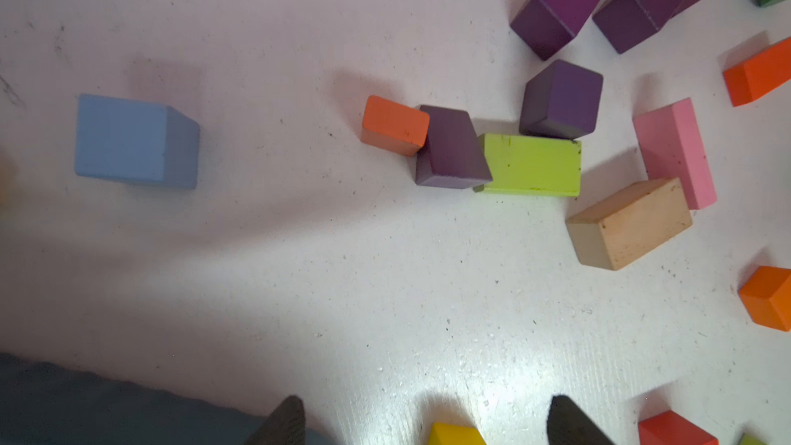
[request] Camera frame question: should the TCP go up or down to point at the purple wedge located at (451, 147)?
[reply] It's up.
